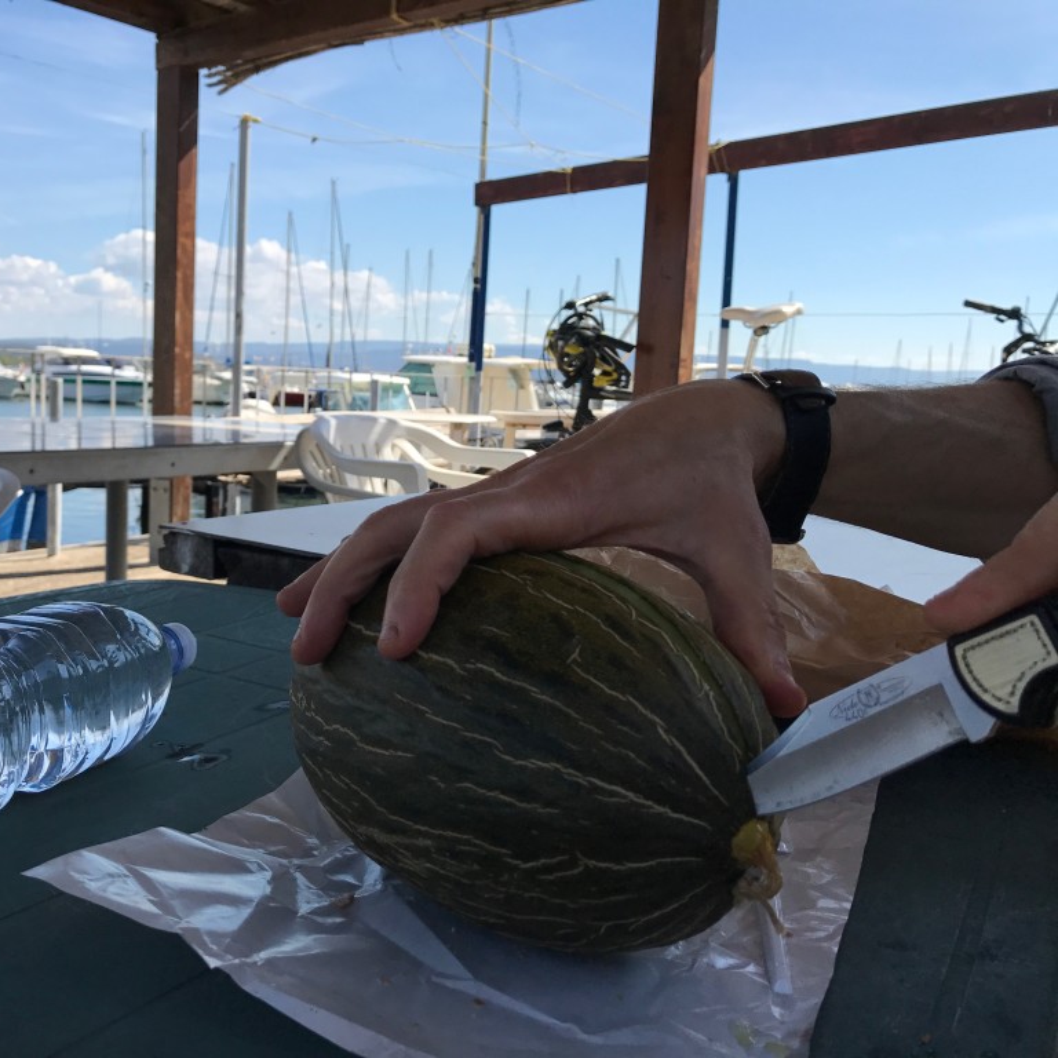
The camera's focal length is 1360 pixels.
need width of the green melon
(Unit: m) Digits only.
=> 0.173
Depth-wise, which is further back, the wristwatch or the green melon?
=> wristwatch
